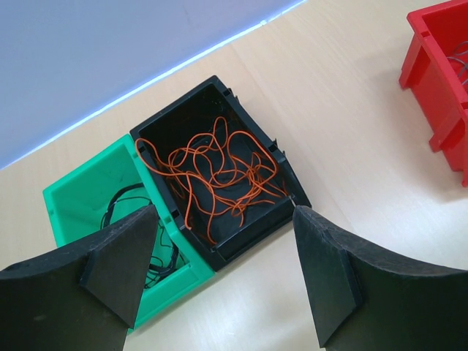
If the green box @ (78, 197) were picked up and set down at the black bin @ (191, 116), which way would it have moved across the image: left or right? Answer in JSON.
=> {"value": "right"}
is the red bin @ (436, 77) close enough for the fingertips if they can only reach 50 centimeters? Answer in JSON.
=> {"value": true}
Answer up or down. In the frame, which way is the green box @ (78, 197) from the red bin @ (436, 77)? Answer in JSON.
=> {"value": "down"}
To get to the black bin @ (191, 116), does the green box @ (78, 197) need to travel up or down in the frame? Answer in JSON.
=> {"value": "up"}
